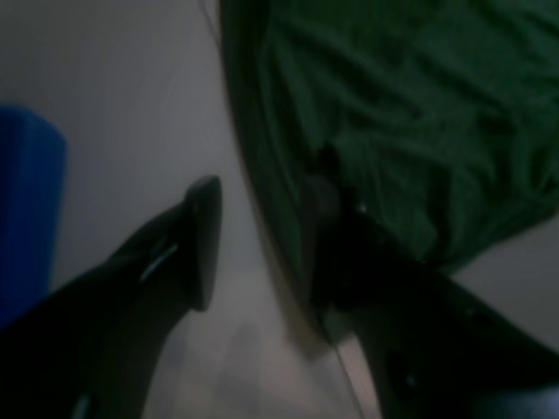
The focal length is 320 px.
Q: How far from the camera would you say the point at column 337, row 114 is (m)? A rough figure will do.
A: About 0.19 meters
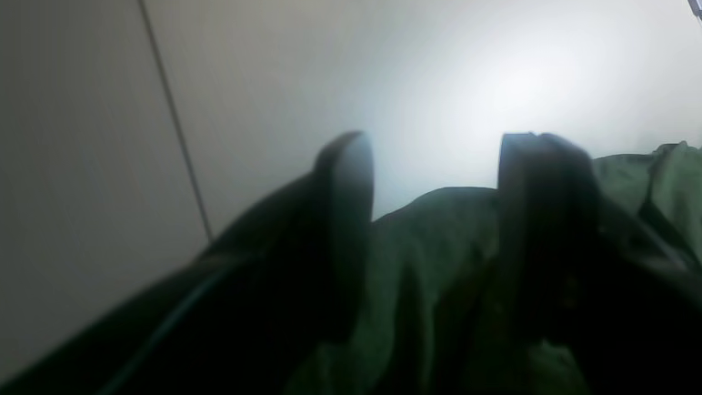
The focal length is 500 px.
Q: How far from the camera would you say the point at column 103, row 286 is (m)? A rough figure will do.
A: About 0.17 meters
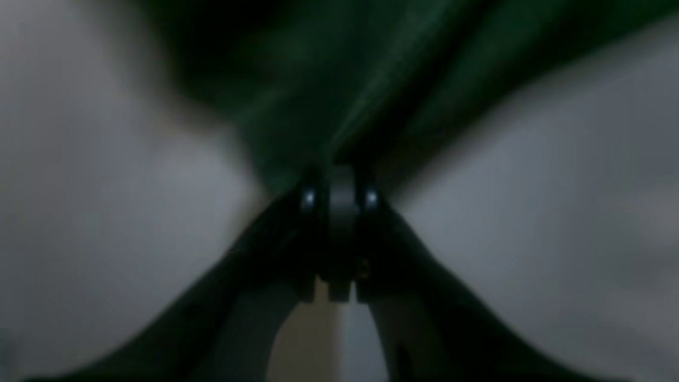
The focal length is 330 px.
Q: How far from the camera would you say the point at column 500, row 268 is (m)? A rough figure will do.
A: About 0.12 meters
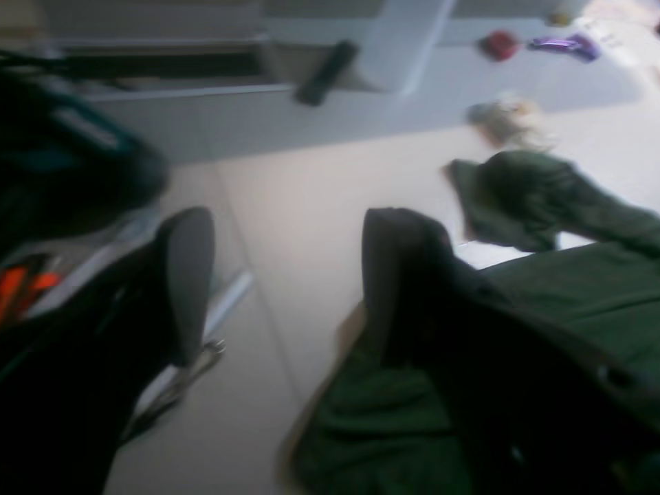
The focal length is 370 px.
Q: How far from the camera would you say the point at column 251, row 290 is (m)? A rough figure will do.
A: About 0.29 meters
